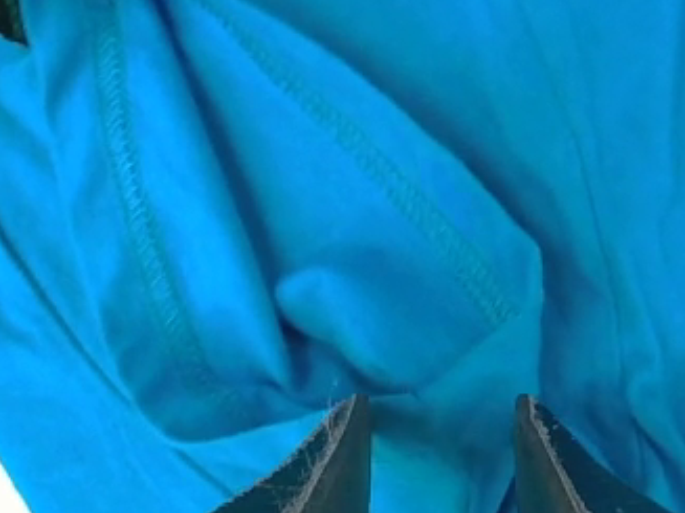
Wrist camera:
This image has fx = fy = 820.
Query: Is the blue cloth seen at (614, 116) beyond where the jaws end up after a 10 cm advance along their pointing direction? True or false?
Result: False.
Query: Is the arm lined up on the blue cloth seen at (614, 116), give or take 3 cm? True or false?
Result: False.
